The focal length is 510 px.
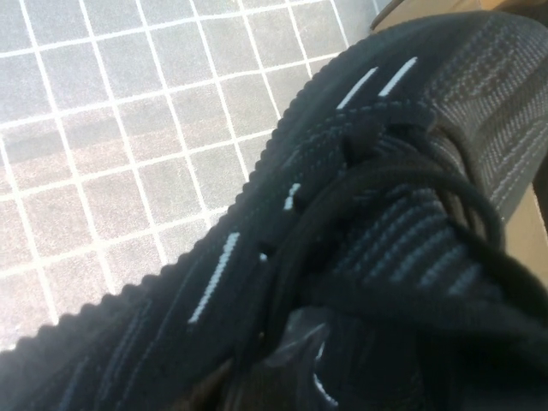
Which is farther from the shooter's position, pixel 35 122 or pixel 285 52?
pixel 285 52

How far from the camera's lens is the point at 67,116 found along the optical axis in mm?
360

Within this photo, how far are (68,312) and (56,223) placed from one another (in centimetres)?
6.0

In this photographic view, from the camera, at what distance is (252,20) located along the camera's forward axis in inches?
16.11

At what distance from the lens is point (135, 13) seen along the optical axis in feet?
1.25

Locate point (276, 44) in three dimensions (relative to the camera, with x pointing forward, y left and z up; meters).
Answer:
(0.413, -0.008, 0.134)

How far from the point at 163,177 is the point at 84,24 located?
0.12m

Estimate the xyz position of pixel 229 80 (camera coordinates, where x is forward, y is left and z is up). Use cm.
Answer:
(39.8, 2.8, 10.1)

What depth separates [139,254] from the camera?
1.190 ft

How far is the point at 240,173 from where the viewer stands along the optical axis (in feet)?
1.28

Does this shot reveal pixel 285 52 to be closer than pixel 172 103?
No

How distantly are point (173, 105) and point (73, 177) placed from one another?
0.290 ft

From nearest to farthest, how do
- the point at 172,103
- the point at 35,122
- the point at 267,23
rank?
the point at 35,122 < the point at 172,103 < the point at 267,23

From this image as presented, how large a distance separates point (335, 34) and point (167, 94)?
0.15m

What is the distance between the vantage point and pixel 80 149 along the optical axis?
360 mm

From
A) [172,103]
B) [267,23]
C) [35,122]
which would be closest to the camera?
[35,122]

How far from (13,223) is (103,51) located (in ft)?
0.44

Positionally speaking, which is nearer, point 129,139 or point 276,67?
point 129,139

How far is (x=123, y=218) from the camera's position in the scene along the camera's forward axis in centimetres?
36.2

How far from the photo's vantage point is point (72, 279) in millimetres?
348

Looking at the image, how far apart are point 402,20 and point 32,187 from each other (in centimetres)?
29.0

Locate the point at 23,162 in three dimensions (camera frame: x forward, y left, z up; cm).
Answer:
(34.8, 16.3, 3.3)

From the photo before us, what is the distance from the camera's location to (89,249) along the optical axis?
1.160 feet
